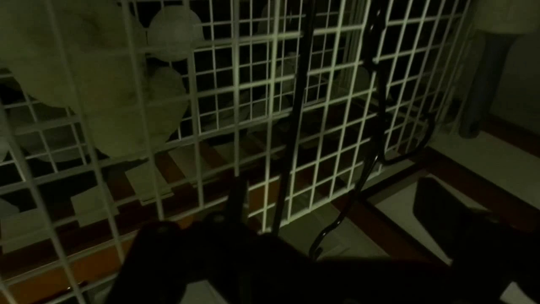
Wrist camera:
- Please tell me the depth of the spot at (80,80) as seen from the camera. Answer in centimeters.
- Estimated at 24.5 cm.
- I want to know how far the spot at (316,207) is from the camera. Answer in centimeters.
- 30.8 cm from the camera.
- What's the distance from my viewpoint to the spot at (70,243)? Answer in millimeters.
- I'd estimate 482 mm.
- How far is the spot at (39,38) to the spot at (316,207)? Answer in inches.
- The distance is about 10.6 in.
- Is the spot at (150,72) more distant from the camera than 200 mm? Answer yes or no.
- Yes
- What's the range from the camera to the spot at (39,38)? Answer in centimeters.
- Depth: 23.1 cm.
